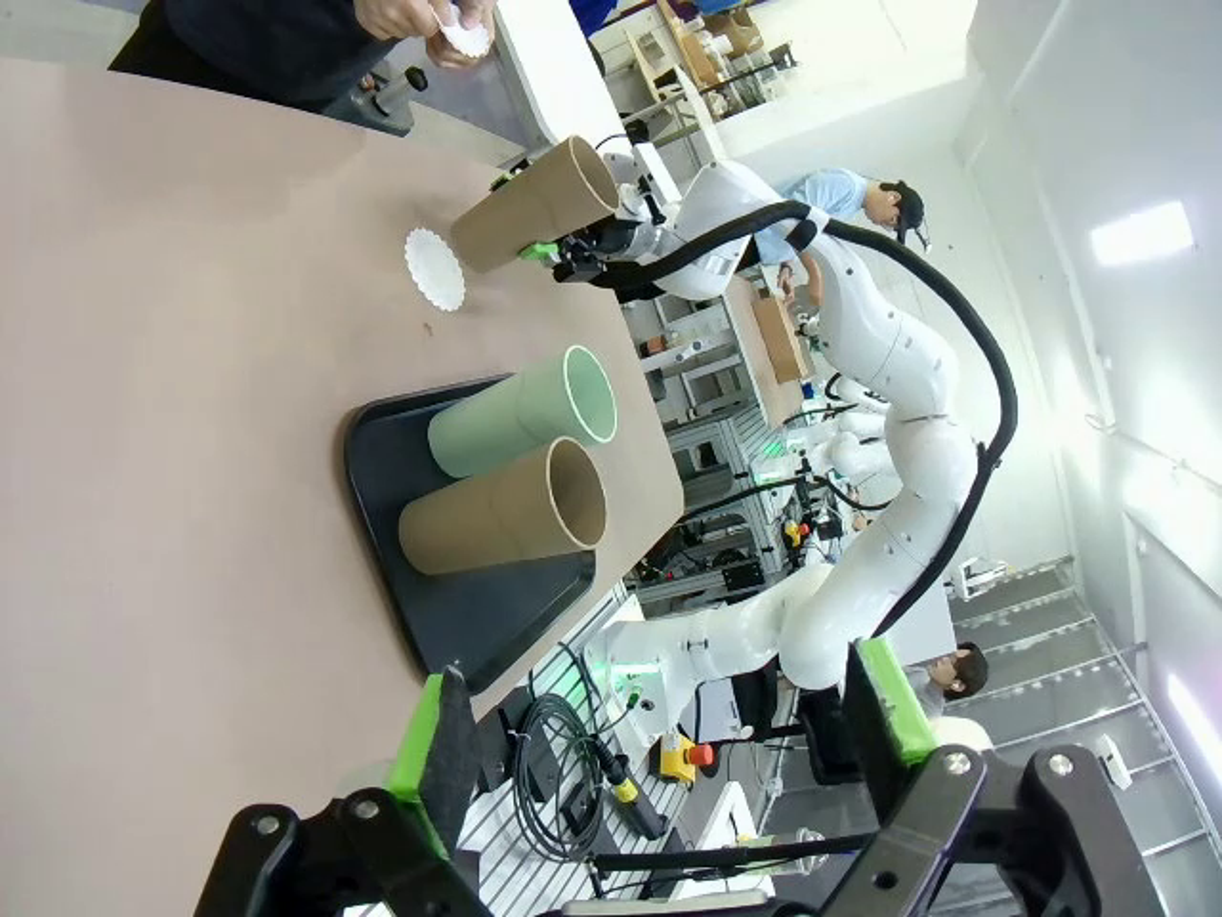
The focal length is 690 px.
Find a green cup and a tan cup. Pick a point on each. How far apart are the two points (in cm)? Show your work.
Green cup: pixel (562, 396), depth ≈ 55.3 cm
Tan cup: pixel (537, 507), depth ≈ 48.7 cm
Difference in the image plane ≈ 8.6 cm
Depth difference = 55.3 − 48.7 = 6.6 cm
Straight-line distance = √(difference in the image plane² + depth difference²) = √(8.6² + 6.6²) = 10.8 cm
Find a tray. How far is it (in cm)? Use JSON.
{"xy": [472, 619], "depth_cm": 61.4}
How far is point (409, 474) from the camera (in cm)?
59.5
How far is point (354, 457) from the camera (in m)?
0.526
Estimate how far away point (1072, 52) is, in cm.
268.2
